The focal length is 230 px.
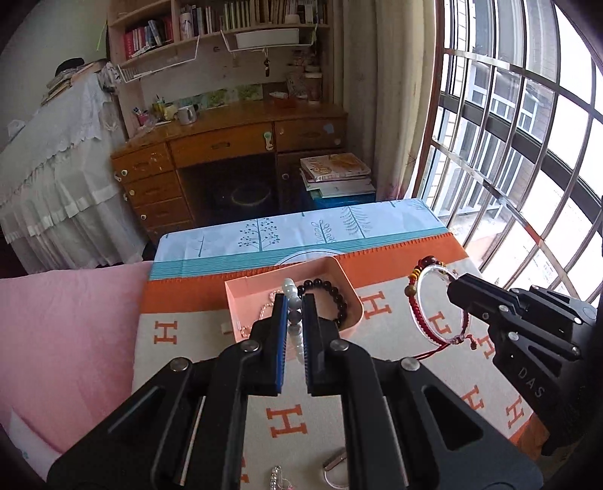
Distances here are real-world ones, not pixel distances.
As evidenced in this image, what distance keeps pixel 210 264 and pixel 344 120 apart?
0.90 meters

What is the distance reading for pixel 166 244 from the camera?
1.542 ft

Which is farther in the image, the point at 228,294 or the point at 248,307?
the point at 248,307

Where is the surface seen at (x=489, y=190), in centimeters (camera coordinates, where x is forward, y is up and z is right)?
(52.1, 14.0, 60.3)

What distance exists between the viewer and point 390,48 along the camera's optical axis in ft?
1.63

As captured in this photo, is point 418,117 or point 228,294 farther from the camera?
point 418,117

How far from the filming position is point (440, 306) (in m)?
0.33

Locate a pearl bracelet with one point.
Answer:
[295,320]

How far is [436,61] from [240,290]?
3.223 ft

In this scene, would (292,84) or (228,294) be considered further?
(292,84)

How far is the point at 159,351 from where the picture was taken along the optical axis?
29.2 cm

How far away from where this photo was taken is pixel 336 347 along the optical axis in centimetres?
7.8

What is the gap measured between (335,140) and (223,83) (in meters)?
0.84

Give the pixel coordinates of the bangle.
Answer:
[439, 301]

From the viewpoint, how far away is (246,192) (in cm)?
137.7

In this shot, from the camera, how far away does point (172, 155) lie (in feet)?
3.07

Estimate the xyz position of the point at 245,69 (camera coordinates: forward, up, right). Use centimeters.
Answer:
(115.7, 104.5, -31.3)

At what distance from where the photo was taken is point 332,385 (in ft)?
0.22

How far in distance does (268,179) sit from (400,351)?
130.4cm

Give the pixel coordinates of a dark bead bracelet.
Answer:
[335, 296]

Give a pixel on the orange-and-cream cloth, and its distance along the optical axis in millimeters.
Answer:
(195, 339), 314 millimeters
